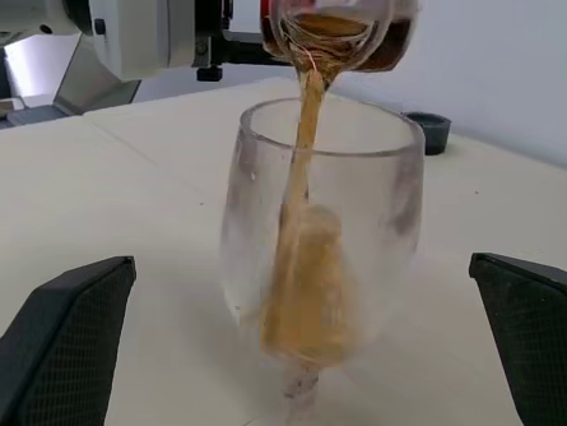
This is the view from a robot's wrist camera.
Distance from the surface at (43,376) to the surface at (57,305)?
1.3 cm.
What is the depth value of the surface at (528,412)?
8.5 cm.
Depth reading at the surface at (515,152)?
69.0 cm.
